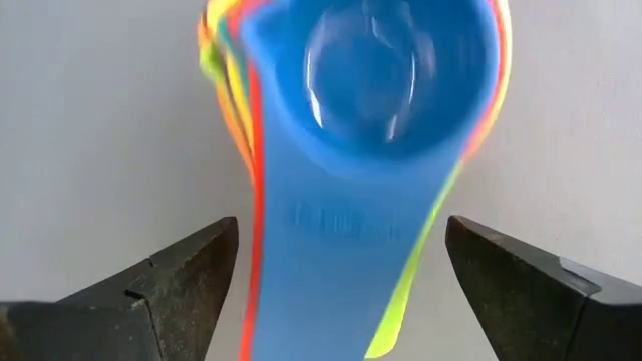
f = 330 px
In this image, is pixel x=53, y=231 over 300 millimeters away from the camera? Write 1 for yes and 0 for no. 0
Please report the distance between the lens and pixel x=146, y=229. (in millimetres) about 142 millimeters
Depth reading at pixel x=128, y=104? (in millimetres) about 146 millimeters
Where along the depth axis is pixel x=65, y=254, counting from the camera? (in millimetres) about 140 millimeters
